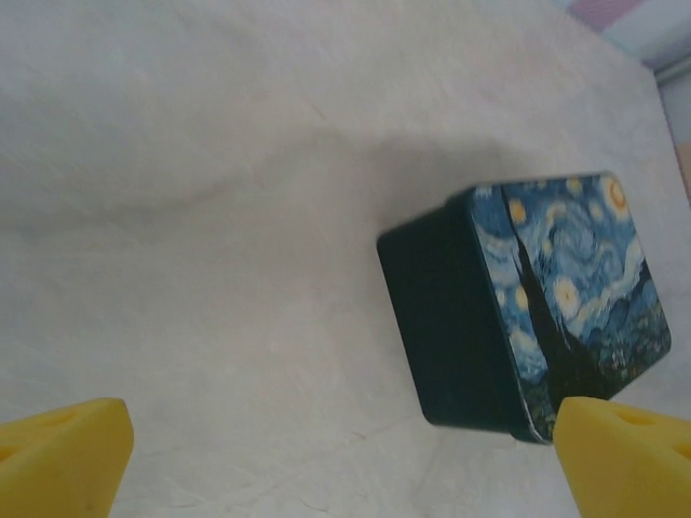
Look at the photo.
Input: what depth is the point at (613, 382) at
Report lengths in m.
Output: around 0.234 m
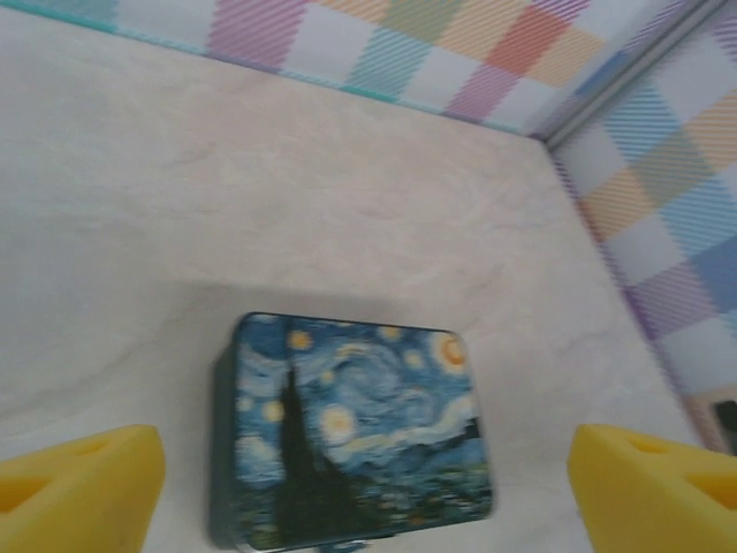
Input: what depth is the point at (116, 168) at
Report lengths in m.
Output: around 0.359 m
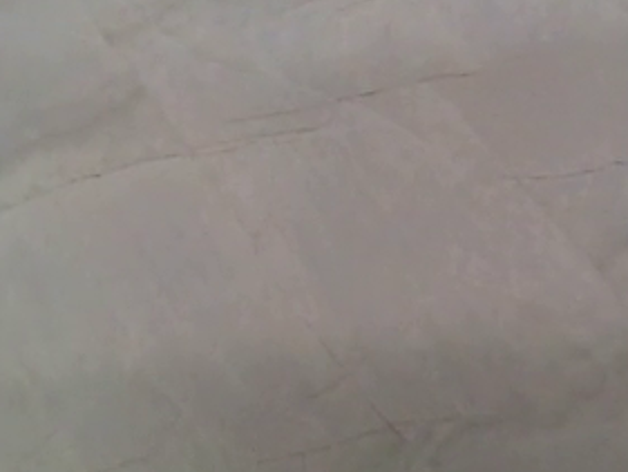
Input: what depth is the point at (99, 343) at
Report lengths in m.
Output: around 0.189 m
